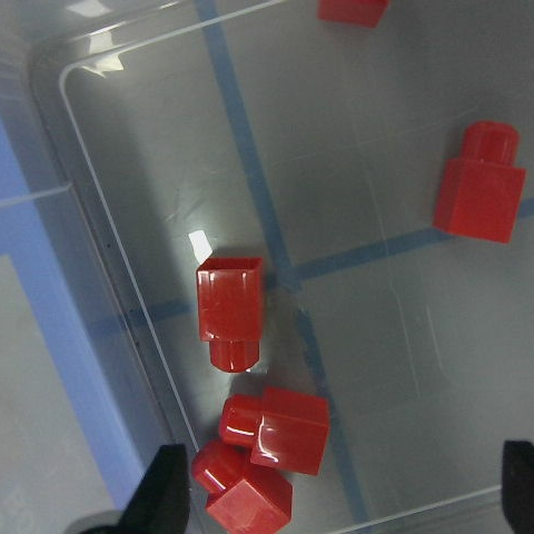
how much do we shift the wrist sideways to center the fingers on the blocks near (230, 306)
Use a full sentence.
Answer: The left/right gap between the gripper fingers and the blocks near (230, 306) measures 1.9in to the left.
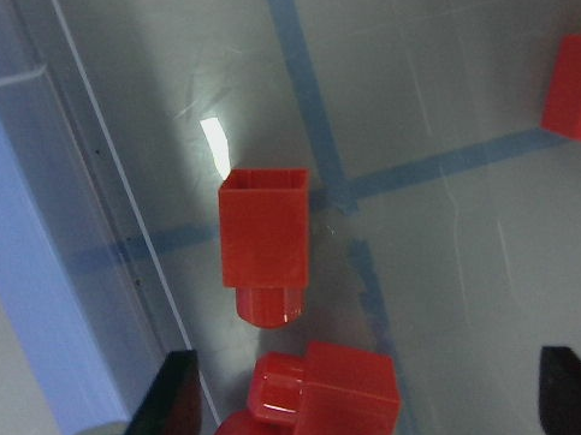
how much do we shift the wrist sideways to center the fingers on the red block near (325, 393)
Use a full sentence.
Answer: The left/right gap between the gripper fingers and the red block near (325, 393) measures 0.5in to the left.
